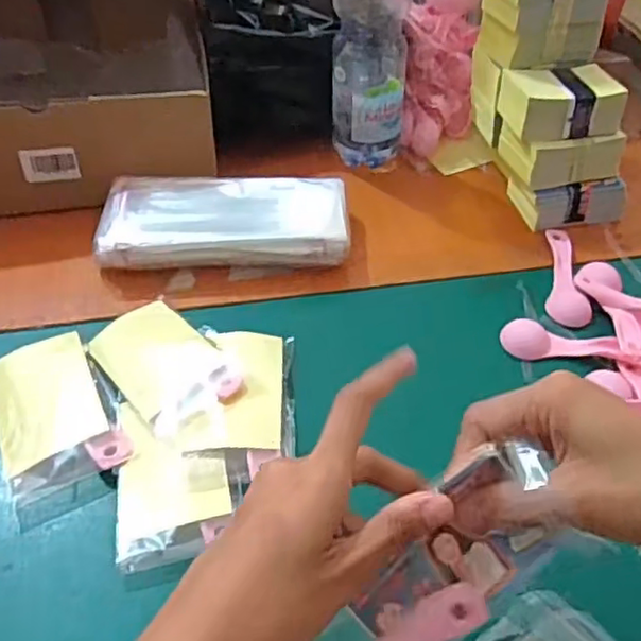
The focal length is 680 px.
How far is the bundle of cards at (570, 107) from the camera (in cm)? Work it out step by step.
Opposite edges: (496, 107), (628, 97)
True span ≈ 11.8 cm
Span in the image = √((628 − 496)² + (107 − 97)²) = 132 px
Depth = focal length × true span / span in the image = 680 × 11.8 / 132 = 60.8 cm
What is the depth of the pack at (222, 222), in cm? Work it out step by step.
Opposite edges: (98, 222), (349, 222)
True span ≈ 20.7 cm
Span in the image = 349 − 98 = 251 px
Depth = focal length × true span / span in the image = 680 × 20.7 / 251 = 56.1 cm
